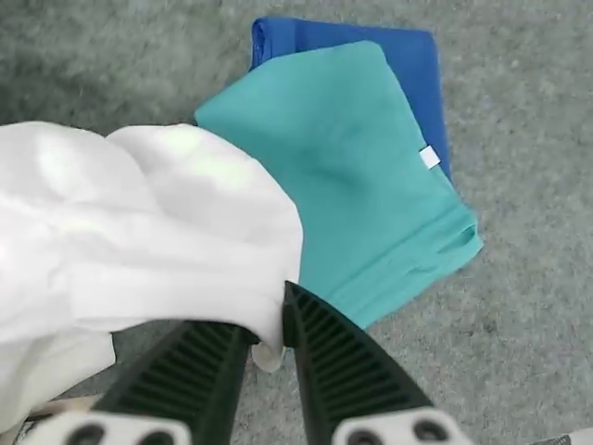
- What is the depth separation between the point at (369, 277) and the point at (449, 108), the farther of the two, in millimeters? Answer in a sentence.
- The point at (449, 108) sits deeper in the scene than the point at (369, 277), by 76 millimeters.
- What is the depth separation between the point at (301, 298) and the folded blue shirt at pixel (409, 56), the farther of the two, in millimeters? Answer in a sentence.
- The folded blue shirt at pixel (409, 56) sits deeper in the scene than the point at (301, 298), by 179 millimeters.
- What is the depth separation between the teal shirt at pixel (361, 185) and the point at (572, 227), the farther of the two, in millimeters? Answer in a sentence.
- The point at (572, 227) sits deeper in the scene than the teal shirt at pixel (361, 185), by 107 millimeters.
